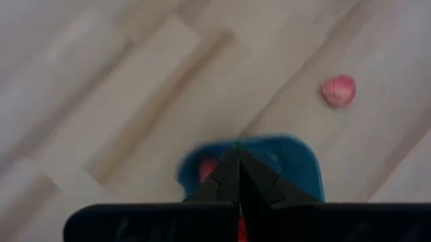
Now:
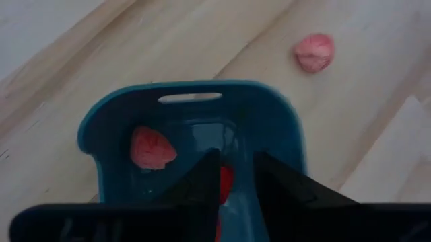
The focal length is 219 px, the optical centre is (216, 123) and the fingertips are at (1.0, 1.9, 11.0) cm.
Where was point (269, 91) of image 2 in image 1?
[298, 142]
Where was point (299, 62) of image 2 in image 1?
[326, 99]
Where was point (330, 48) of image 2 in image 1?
[351, 89]
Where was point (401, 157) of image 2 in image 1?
out of view
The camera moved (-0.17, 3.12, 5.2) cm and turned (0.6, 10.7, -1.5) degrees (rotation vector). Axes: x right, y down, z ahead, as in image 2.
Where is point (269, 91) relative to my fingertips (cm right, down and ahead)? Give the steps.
In image 1: (298, 142)
Lens distortion: small
With the camera's turn undone = (298, 142) rotated by (-0.6, -10.7, 1.5) degrees = (253, 145)
Shift in y = 145 - 91 = 54 px
Pixels from centre = 145 - 123 = 22 px
Depth = (focal length · move down - pixels from centre · move ahead) / shift = (219 · 3.12 - 22 · 5.2) / 54 = (683.28 - 114.4) / 54 = 568.88 / 54 = 10.5 cm
Right of the camera = (x - centre x) · depth / focal length = (269 - 216) · 10.5 / 219 = 2.5 cm
Down from the camera = (y - centre y) · depth / focal length = (91 - 123) · 10.5 / 219 = -1.5 cm
Offset = (right, down, depth) - fingertips = (2.5, -1.5, 10.5) - (1.0, 1.9, 11.0) = (1.5, -3.4, -0.5) cm
Between the fingers? no
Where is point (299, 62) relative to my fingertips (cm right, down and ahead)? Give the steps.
In image 1: (326, 99)
Lens distortion: small
With the camera's turn undone = (326, 99) rotated by (-0.6, -10.7, 1.5) degrees = (279, 105)
Shift in y = 105 - 62 = 43 px
Pixels from centre = 105 - 123 = -18 px
Depth = (focal length · move down - pixels from centre · move ahead) / shift = (219 · 3.12 - (-18) · 5.2) / 43 = (683.28 - (-93.6)) / 43 = 776.88 / 43 = 18.1 cm
Right of the camera = (x - centre x) · depth / focal length = (299 - 216) · 18.1 / 219 = 6.9 cm
Down from the camera = (y - centre y) · depth / focal length = (62 - 123) · 18.1 / 219 = -5.0 cm
Offset = (right, down, depth) - fingertips = (6.9, -5.0, 18.1) - (1.0, 1.9, 11.0) = (5.9, -6.9, 7.1) cm
Between the fingers? no
